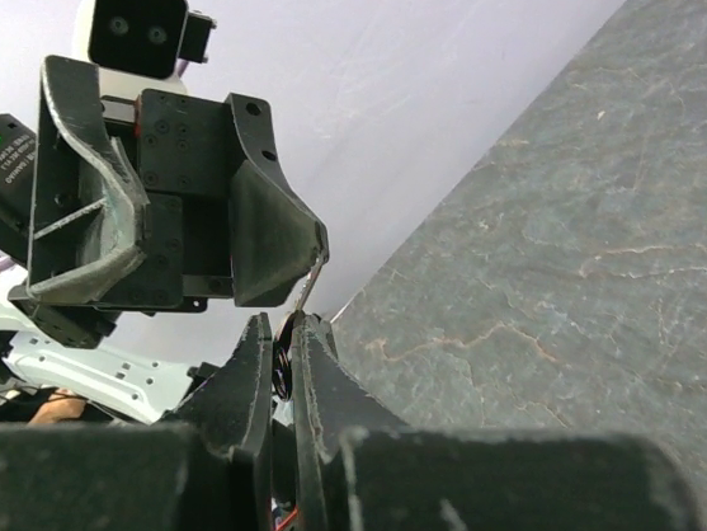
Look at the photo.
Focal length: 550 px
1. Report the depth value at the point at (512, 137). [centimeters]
I'd say 66.9 cm.
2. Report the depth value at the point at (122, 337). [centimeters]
I'd say 77.8 cm.
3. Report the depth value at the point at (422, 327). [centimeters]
I'd say 55.9 cm.
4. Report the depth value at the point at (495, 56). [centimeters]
I'd say 73.6 cm.
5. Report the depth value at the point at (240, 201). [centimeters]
I'd say 22.5 cm.
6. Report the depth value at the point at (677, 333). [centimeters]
I'd say 34.0 cm.
